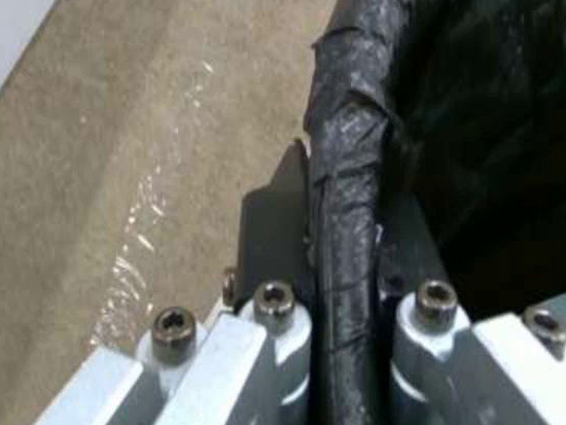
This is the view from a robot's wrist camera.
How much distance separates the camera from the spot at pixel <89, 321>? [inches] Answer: approximately 19.5 in
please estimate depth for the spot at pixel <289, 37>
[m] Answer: approximately 0.744 m
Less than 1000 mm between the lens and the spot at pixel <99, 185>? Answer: yep
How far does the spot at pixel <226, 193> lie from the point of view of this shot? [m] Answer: approximately 0.599 m
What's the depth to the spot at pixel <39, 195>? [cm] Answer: approximately 53.8 cm
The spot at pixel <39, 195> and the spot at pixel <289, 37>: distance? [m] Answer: approximately 0.388 m
